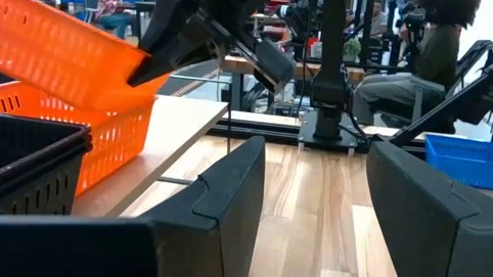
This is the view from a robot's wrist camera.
**Question:** Which image direction, right or left, takes a centred tool toward the black basket seen at (14, 189)?
**Answer:** Left.

**Question:** Is the left half of the image free of the part of the black basket seen at (14, 189)?
**Answer:** No.

